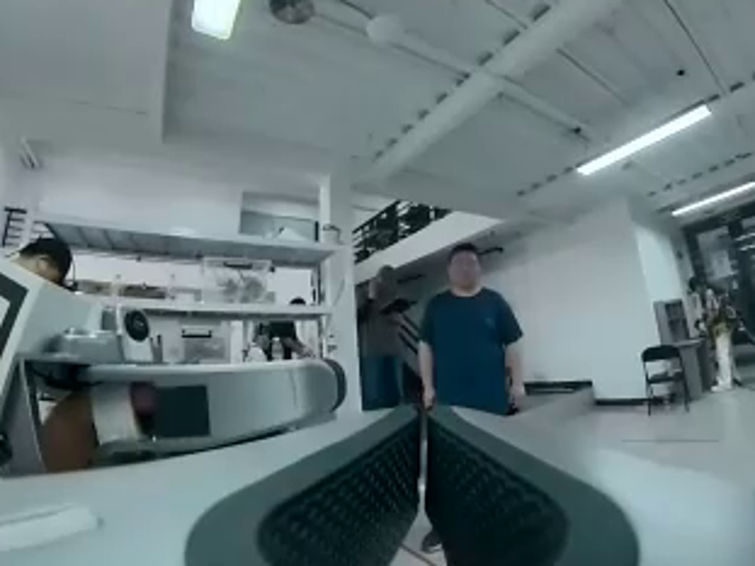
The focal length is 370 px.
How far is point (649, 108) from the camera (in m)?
2.990
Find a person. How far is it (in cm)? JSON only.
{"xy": [467, 346], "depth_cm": 207.0}
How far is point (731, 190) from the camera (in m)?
3.967
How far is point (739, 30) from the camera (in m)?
2.032
